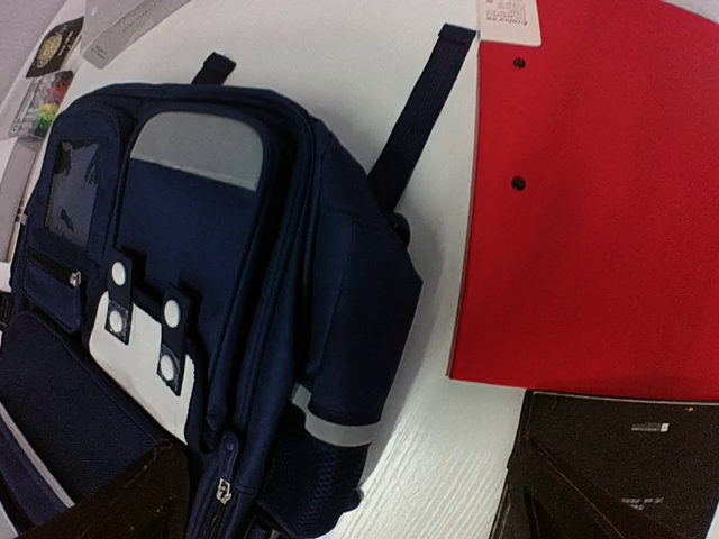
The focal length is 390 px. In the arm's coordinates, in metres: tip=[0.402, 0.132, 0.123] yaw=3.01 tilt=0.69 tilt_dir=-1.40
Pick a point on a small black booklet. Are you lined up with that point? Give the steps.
Small black booklet: pixel (602, 468)
Where the gripper would land if lowered vertically: (408, 399)
Gap right in the picture ≈ 0.113 m
Gap up in the picture ≈ -0.046 m
Picture right, in the arm's axes = (cos(yaw), sin(yaw)) = (cos(3.01), sin(3.01)) = (-0.991, 0.131)
Picture up, in the arm's axes = (-sin(yaw), cos(yaw)) = (-0.131, -0.991)
Move = gap right * picture right + gap up * picture up = 0.113 * (-0.991, 0.131) + (-0.046) * (-0.131, -0.991) = (-0.106, 0.060) m
Target = tip + move = (0.402, 0.132) + (-0.106, 0.060) = (0.296, 0.192) m
Length of the move = sqrt((-0.106)^2 + 0.060^2) = 0.122 m
Lined up (within 0.02 m)? 0.122 >= 0.02, so no
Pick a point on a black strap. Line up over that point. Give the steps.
Black strap: pixel (390, 174)
Where the gripper would land if lowered vertically: (408, 399)
Gap right in the picture ≈ -0.006 m
Gap up in the picture ≈ 0.138 m
Picture right, in the arm's axes = (cos(yaw), sin(yaw)) = (cos(3.01), sin(3.01)) = (-0.991, 0.131)
Picture up, in the arm's axes = (-sin(yaw), cos(yaw)) = (-0.131, -0.991)
Move = gap right * picture right + gap up * picture up = -0.006 * (-0.991, 0.131) + 0.138 * (-0.131, -0.991) = (-0.012, -0.138) m
Target = tip + move = (0.402, 0.132) + (-0.012, -0.138) = (0.390, -0.006) m
Length of the move = sqrt((-0.012)^2 + (-0.138)^2) = 0.139 m
Lined up to begin with (within 0.02 m)? 0.139 >= 0.02, so no
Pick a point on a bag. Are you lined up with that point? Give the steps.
Bag: pixel (214, 268)
Where the gripper would land if lowered vertically: (408, 399)
Gap right in the picture ≈ -0.087 m
Gap up in the picture ≈ 0.069 m
Picture right, in the arm's axes = (cos(yaw), sin(yaw)) = (cos(3.01), sin(3.01)) = (-0.991, 0.131)
Picture up, in the arm's axes = (-sin(yaw), cos(yaw)) = (-0.131, -0.991)
Move = gap right * picture right + gap up * picture up = -0.087 * (-0.991, 0.131) + 0.069 * (-0.131, -0.991) = (0.077, -0.080) m
Target = tip + move = (0.402, 0.132) + (0.077, -0.080) = (0.479, 0.052) m
Length of the move = sqrt(0.077^2 + (-0.080)^2) = 0.111 m
Lined up (within 0.02 m)? 0.111 >= 0.02, so no
